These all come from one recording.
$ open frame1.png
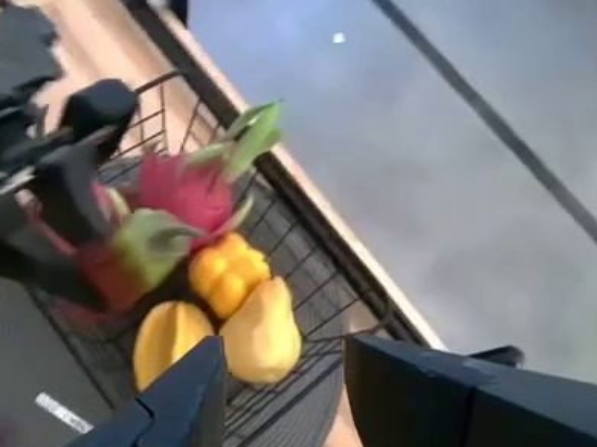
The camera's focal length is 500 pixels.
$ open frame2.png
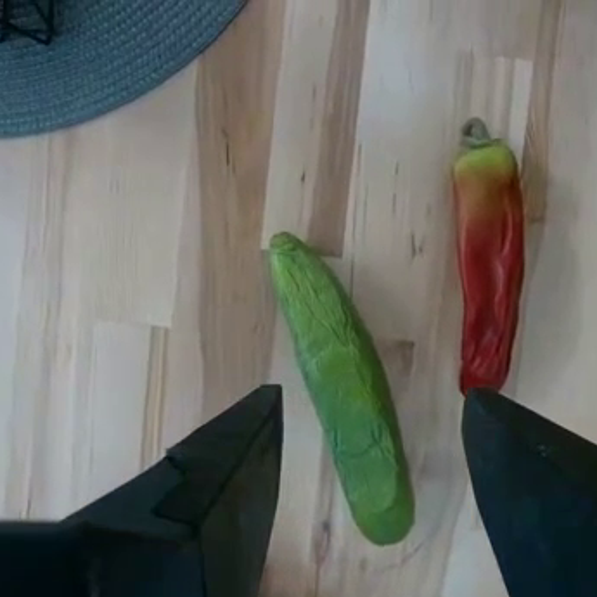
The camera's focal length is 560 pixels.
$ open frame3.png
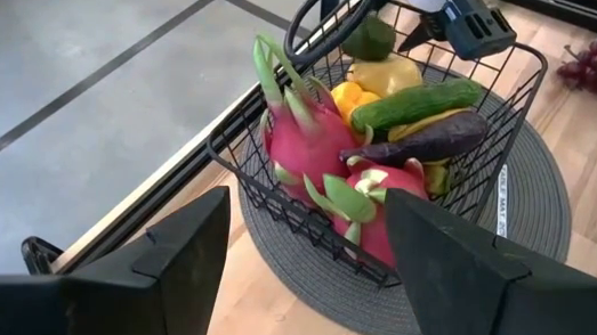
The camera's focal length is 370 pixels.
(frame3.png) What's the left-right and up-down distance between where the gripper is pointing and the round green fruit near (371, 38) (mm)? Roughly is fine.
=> 92 millimetres right, 23 millimetres up
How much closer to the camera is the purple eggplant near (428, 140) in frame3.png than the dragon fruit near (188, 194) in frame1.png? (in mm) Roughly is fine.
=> 69 millimetres
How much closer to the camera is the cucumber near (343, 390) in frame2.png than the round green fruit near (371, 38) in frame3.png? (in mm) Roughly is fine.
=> 149 millimetres
